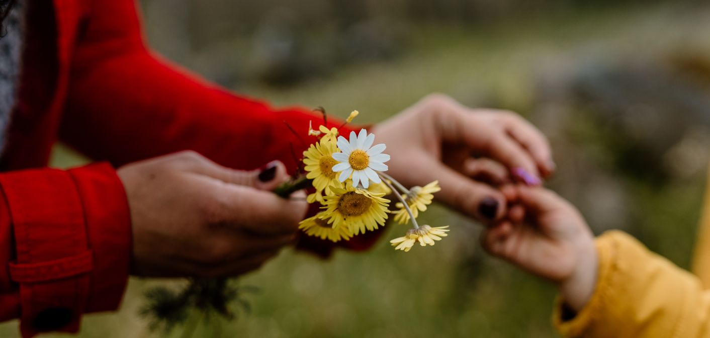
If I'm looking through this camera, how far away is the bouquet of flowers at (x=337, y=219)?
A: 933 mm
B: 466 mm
B
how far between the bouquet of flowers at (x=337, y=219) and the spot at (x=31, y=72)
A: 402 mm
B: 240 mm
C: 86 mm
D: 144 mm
A
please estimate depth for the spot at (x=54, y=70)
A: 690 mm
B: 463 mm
A
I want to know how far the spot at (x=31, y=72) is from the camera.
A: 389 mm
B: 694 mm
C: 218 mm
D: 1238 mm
B
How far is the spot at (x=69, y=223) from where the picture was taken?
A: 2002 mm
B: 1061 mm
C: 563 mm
C
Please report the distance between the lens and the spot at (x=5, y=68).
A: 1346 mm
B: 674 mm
B
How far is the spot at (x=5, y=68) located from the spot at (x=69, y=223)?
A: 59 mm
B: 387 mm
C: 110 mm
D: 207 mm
D
